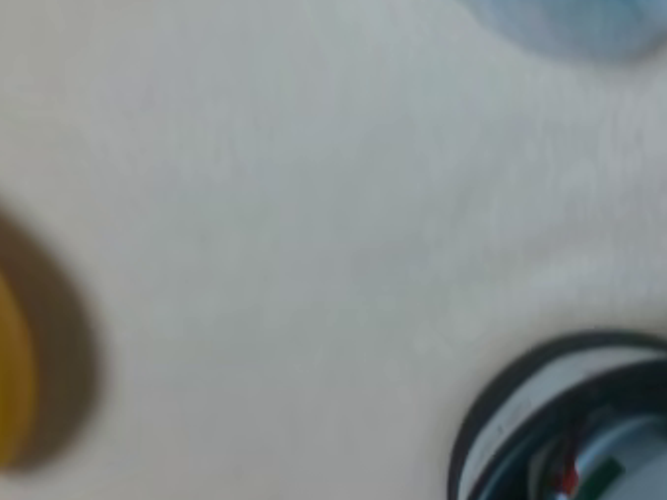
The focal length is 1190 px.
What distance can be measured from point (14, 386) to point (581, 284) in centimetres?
14.0

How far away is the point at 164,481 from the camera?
1.028 feet

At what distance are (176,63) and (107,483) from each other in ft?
0.360

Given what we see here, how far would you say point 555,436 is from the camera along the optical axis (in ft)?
0.723

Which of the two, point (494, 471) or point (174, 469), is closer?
point (494, 471)

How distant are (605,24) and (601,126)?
0.137ft

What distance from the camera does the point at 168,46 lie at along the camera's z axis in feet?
1.010

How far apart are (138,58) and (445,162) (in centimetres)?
8.2

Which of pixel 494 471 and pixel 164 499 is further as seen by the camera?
pixel 164 499

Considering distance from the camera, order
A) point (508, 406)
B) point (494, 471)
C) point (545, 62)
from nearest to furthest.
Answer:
point (494, 471) < point (508, 406) < point (545, 62)

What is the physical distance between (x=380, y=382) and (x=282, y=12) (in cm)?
9.7

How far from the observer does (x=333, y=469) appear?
310 millimetres

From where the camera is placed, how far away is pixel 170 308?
1.021 ft

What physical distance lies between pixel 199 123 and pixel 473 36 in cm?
7.3

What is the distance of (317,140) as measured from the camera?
0.307m

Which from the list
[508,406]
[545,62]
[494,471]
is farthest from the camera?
[545,62]

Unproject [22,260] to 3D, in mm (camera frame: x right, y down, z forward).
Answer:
(-79, 3, 312)

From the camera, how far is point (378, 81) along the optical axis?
1.000 ft

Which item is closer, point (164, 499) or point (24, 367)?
point (24, 367)

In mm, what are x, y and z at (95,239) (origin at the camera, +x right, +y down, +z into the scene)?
(-61, -3, 312)

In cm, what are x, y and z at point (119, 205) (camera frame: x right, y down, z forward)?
(-5.5, -1.1, 31.1)

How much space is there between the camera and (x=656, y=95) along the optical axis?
0.300m

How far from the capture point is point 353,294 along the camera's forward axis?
0.308 m
